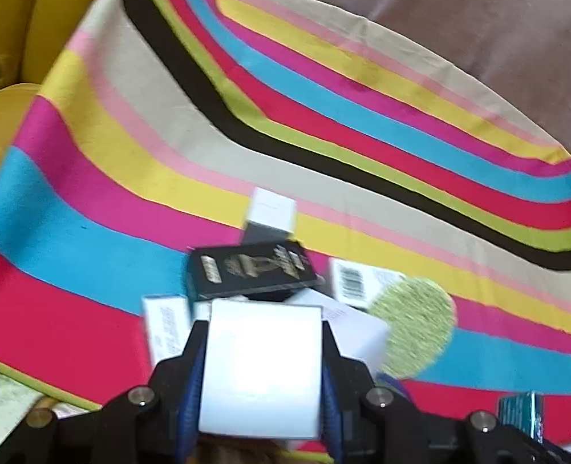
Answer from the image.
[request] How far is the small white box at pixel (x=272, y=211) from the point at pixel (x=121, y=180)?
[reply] Around 13.1 centimeters.
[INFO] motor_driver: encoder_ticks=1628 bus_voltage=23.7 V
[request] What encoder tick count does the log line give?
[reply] 1628 ticks
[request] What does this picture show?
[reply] A gripper's dark fingers are around a white box, with a black box, other white boxes and a round green item behind it on a brightly striped cloth.
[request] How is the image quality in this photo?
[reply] The picture is bright but somewhat blurry, with little fine detail.
